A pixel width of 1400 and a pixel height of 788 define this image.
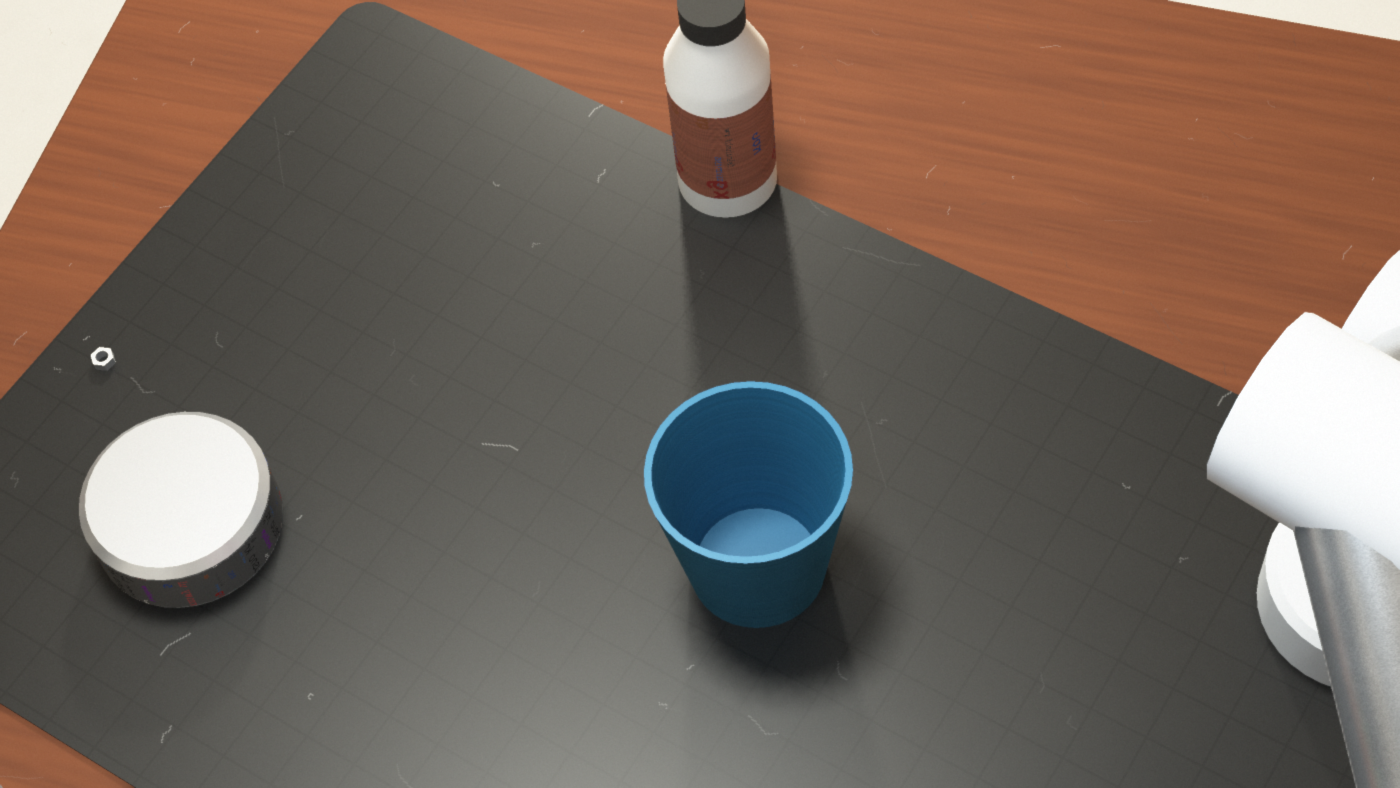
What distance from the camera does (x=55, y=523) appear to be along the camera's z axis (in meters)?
1.045

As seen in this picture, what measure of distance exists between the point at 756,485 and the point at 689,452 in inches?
1.88

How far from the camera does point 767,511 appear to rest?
1.018 metres

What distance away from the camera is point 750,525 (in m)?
1.015

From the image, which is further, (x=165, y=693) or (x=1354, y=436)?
(x=165, y=693)

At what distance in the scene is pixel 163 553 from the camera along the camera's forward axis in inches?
39.07

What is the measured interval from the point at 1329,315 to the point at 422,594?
0.434 metres

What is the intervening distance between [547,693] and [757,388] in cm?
16.1

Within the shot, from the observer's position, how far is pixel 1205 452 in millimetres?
1024

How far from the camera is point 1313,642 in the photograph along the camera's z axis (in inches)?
36.92

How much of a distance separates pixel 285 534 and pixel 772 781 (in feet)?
0.822

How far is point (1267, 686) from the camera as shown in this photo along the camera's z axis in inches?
37.92

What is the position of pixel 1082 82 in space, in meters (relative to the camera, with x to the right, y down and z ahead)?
(0.190, -0.155, 1.140)

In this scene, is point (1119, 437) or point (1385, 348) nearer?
point (1385, 348)

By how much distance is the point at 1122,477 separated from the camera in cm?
102.0

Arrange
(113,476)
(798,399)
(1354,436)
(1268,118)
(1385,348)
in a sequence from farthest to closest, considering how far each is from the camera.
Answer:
1. (1268,118)
2. (113,476)
3. (798,399)
4. (1385,348)
5. (1354,436)

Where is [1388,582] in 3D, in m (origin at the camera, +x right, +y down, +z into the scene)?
(0.212, 0.058, 0.707)
